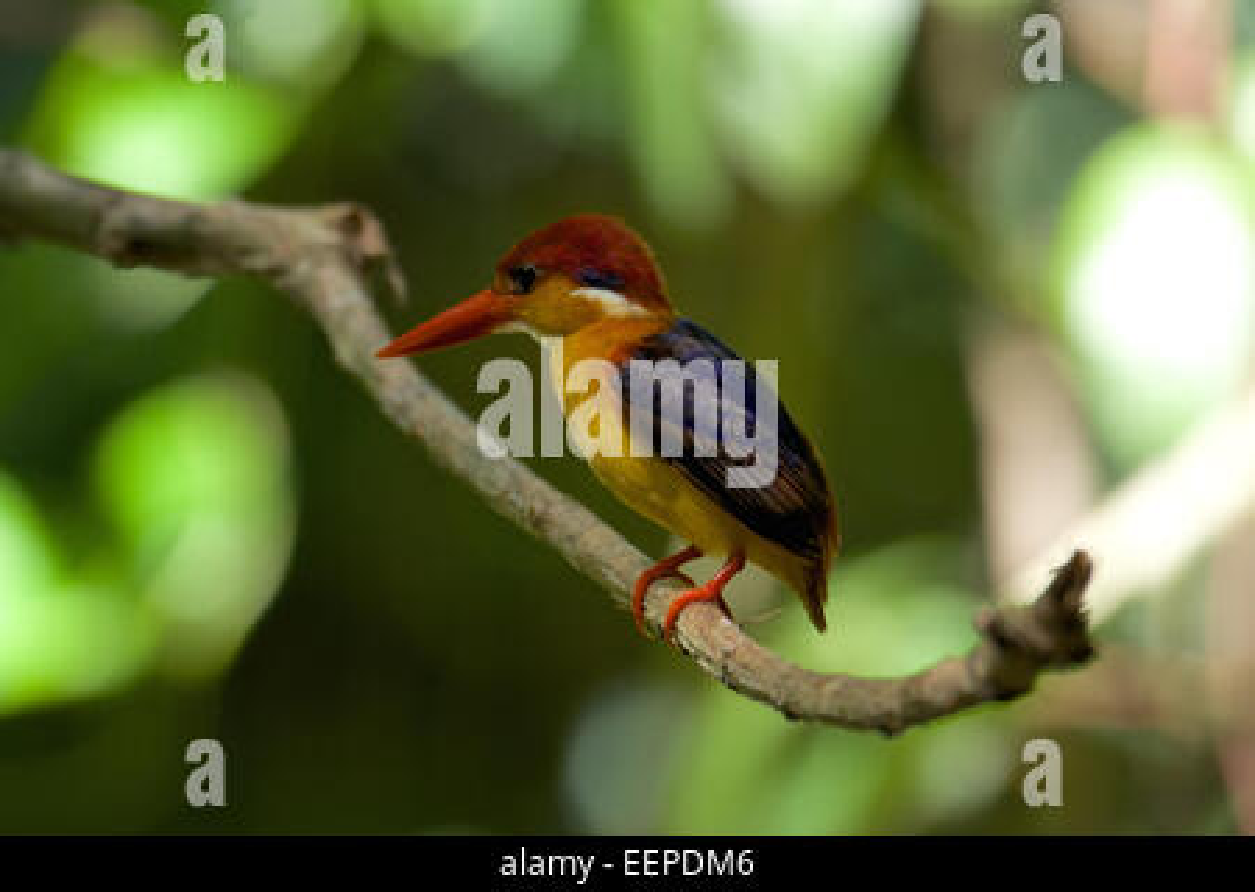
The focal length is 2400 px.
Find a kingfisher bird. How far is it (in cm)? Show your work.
Pixel: (659, 483)
Endpoints: (514, 249), (821, 628)
Size in pixels = √((821 - 514)² + (628 - 249)²) = 488 px
Actual size ≈ 10.6 cm
Depth = focal length × actual size / size in pixels = 2400 × 10.6 / 488 = 52.1 cm
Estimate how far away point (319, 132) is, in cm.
71.3
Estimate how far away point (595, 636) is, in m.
0.75
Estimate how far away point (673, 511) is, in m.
0.51
